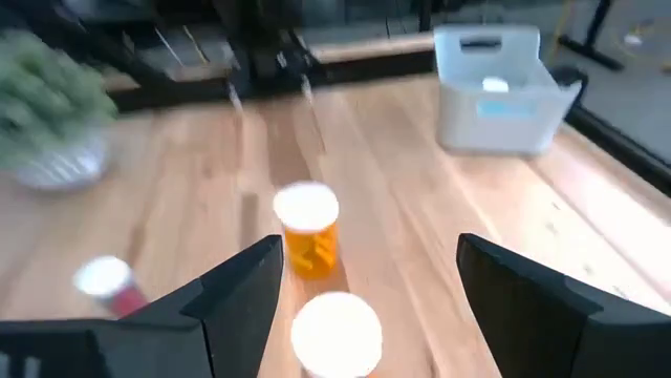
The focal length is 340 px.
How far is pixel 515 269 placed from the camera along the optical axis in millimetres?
78

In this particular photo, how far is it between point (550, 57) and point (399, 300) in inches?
128.20

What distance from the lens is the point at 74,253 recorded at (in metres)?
0.30

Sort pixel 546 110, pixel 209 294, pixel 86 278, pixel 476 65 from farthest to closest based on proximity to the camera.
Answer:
pixel 476 65, pixel 546 110, pixel 86 278, pixel 209 294

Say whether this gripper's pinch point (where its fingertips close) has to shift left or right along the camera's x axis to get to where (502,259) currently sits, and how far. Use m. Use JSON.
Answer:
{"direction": "right", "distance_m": 0.029}

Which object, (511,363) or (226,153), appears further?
(226,153)

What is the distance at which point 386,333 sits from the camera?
0.24 meters

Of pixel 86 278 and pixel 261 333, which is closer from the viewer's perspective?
pixel 261 333

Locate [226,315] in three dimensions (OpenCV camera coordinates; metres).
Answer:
(-0.023, 0.025, 0.066)

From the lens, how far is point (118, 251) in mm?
305

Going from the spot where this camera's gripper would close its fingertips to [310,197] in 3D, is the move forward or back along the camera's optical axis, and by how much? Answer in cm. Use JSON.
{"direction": "forward", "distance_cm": 14.5}

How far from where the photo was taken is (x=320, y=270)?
0.884 ft

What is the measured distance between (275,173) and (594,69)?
10.158ft

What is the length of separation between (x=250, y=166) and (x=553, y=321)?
0.36 m

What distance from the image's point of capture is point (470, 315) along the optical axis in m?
0.25

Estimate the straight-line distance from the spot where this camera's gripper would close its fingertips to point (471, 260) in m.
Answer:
0.03

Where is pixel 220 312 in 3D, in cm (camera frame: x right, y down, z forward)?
(-2.3, 2.3, 6.4)

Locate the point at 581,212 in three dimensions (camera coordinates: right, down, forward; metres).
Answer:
(0.222, 0.021, 0.317)

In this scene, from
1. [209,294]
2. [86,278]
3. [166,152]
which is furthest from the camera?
[166,152]

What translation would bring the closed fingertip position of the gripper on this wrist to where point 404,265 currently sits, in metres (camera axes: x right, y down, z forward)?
(0.039, 0.044, 0.173)

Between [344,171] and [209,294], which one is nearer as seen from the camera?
[209,294]

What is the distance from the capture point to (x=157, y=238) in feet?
1.03

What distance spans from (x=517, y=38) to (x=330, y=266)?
0.42 meters

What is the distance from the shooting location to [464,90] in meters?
0.34

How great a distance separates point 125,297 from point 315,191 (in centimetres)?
14.5

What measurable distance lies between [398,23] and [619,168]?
10.365 feet

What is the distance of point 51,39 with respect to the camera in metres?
0.41
